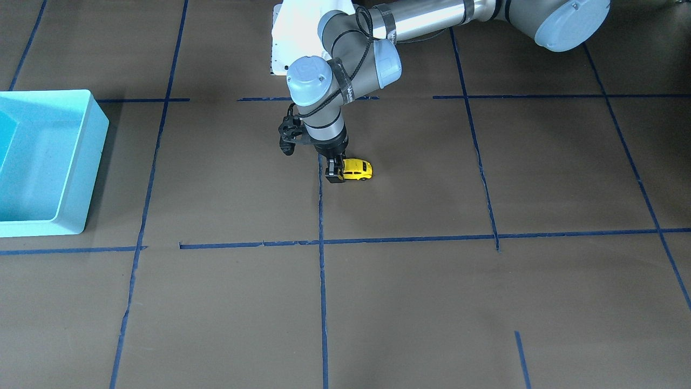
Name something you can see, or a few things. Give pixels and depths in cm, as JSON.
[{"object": "teal plastic bin", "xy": [52, 142], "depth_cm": 90.1}]
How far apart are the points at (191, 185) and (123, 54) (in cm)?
46.4
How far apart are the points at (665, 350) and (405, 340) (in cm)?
54.3
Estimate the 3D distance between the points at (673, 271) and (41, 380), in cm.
133.4
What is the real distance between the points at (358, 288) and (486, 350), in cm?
28.5
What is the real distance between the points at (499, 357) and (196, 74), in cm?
100.3
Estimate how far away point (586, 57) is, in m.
1.103
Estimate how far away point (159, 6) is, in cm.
111.0
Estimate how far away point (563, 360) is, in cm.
75.6
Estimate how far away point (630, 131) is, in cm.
100.2
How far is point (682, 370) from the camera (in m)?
0.752
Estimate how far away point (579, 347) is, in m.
0.767
